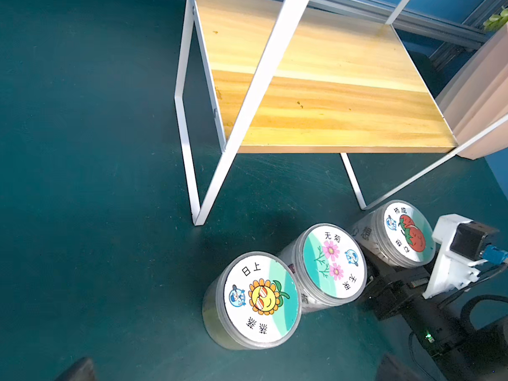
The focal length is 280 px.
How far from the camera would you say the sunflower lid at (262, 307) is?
That's 254mm.
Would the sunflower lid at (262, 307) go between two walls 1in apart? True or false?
false
